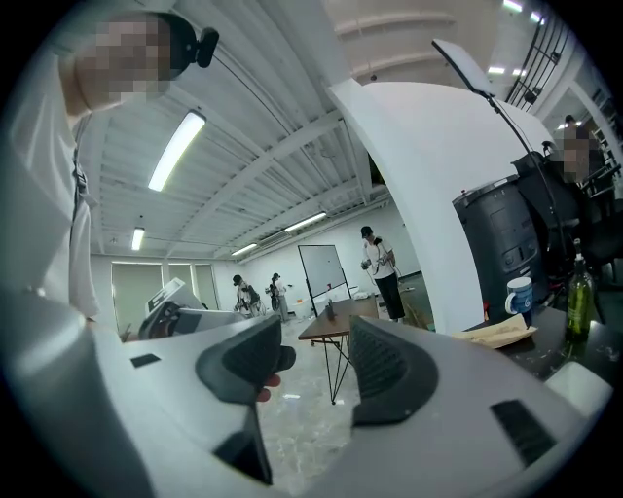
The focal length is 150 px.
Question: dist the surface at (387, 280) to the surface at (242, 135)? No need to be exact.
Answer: 2.9 m

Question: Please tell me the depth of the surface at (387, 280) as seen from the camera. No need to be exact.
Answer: 2.3 m

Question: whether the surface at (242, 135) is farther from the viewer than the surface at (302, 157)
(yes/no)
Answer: No

